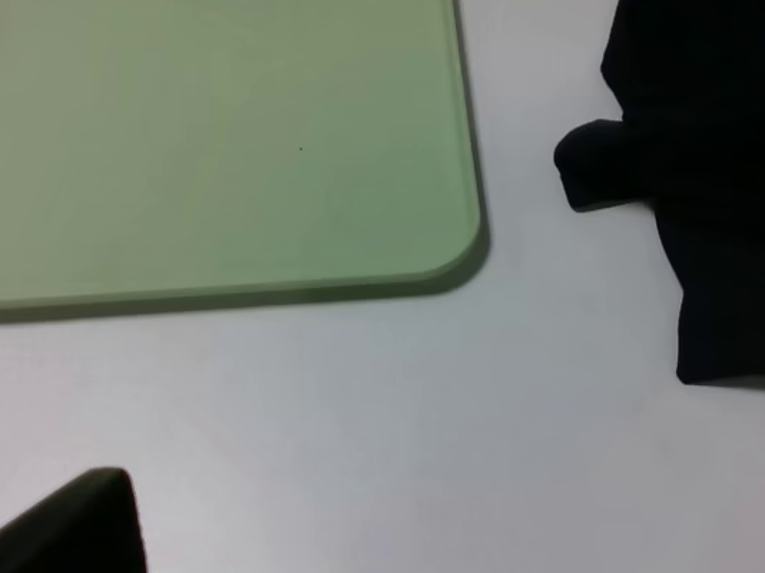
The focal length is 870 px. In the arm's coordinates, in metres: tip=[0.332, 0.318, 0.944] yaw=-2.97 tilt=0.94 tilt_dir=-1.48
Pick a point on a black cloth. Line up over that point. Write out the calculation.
Black cloth: at (762, 73)
Where the gripper would land: below the picture
Offset right in the picture ≈ 0.163 m
Offset up in the picture ≈ 0.278 m
Picture right, in the arm's axes = (cos(yaw), sin(yaw)) = (cos(-2.97), sin(-2.97)) = (-0.985, -0.171)
Picture up, in the arm's axes = (-sin(yaw), cos(yaw)) = (0.171, -0.985)
Move = offset right * picture right + offset up * picture up = 0.163 * (-0.985, -0.171) + 0.278 * (0.171, -0.985) = (-0.113, -0.302) m
New position = tip + move = (0.332, 0.318) + (-0.113, -0.302) = (0.219, 0.016) m
Length of the move = sqrt((-0.113)^2 + (-0.302)^2) = 0.322 m
Lined up already (within 0.02 m)? 0.322 >= 0.02, so no
